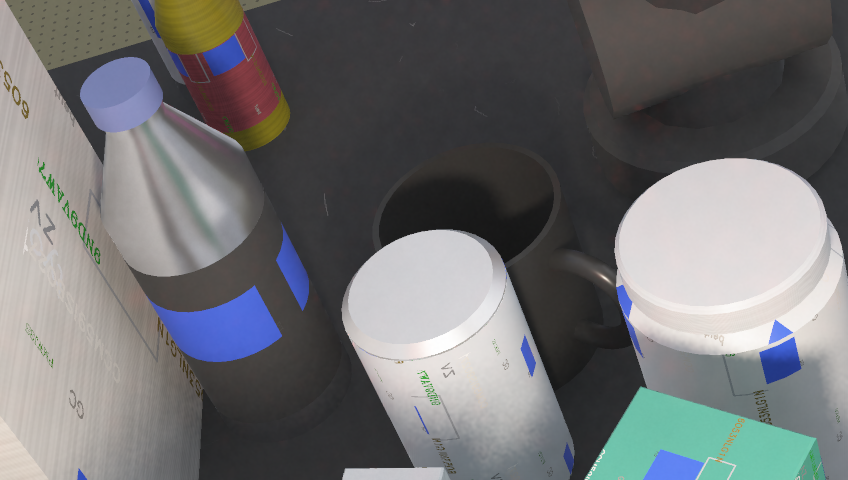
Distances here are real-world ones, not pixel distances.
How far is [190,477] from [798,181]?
316 millimetres

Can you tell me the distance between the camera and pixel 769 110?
2.557ft

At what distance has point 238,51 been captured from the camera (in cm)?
89.0

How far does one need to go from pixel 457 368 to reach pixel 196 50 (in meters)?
0.32

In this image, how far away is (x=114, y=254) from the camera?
74.0 centimetres

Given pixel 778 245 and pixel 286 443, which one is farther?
pixel 286 443

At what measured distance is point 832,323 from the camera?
597mm

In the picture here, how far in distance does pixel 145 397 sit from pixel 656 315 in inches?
9.86

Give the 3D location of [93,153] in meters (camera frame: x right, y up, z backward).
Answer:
(-0.147, 0.038, -0.746)

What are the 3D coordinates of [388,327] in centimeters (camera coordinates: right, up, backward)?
(-1.3, -3.3, -63.3)

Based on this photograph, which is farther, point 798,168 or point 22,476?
point 798,168

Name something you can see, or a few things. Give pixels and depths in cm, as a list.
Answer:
- can (456, 360): 62.7 cm
- bottle (214, 260): 69.5 cm

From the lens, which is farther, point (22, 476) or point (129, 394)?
point (129, 394)

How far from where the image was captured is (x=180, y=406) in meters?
0.77

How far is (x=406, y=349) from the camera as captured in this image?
624 mm

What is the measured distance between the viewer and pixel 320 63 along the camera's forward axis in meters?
0.97

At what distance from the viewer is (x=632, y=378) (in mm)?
740

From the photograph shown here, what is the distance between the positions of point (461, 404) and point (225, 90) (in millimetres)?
318
